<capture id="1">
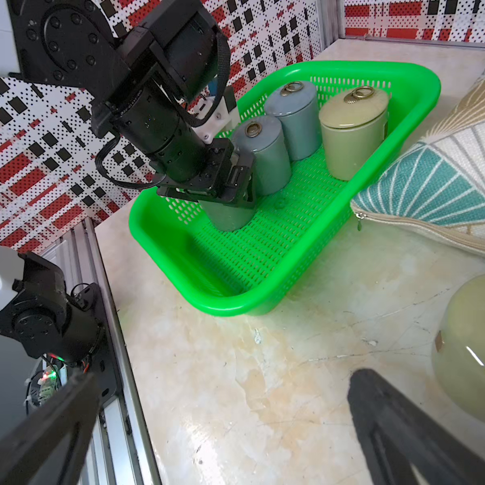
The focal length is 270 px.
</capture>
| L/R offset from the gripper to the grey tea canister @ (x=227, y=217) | 0.4 in right |
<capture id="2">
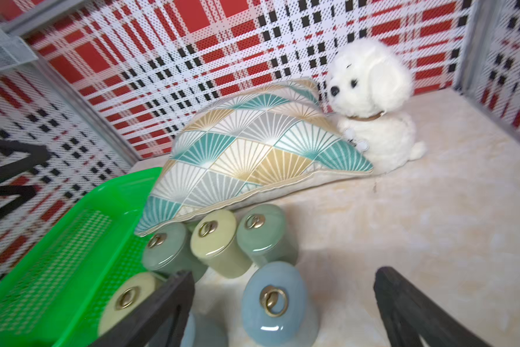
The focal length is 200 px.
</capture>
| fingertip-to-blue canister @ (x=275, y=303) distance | 5.5 in |
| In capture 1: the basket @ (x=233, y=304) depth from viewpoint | 9.5 in |
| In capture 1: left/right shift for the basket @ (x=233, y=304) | 0.5 in right |
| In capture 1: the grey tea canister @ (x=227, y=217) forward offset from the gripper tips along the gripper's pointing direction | 12.0 in |
